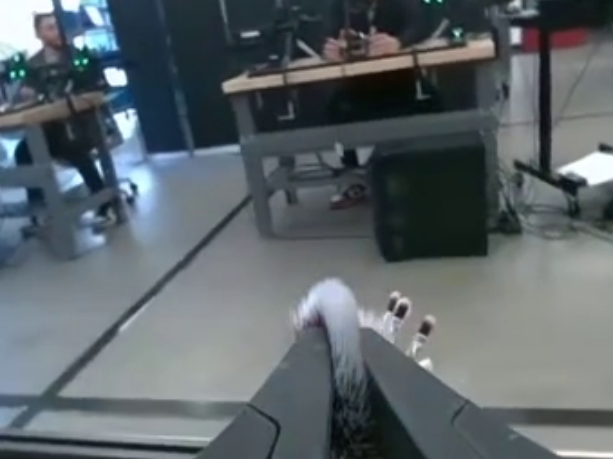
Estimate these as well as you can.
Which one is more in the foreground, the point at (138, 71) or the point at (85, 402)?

The point at (85, 402).

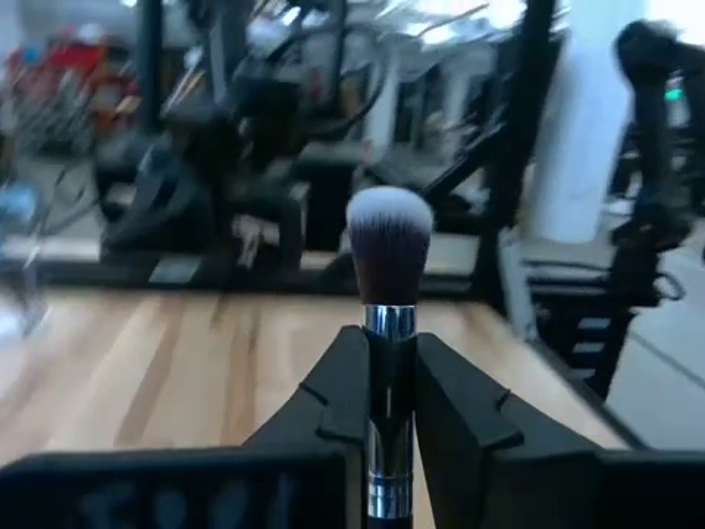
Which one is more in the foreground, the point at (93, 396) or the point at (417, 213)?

The point at (417, 213).

